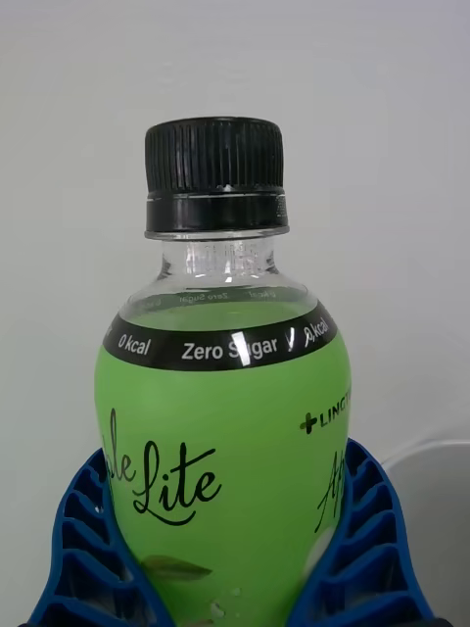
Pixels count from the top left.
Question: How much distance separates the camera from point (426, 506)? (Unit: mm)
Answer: 321 mm

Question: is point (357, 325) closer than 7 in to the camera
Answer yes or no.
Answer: no

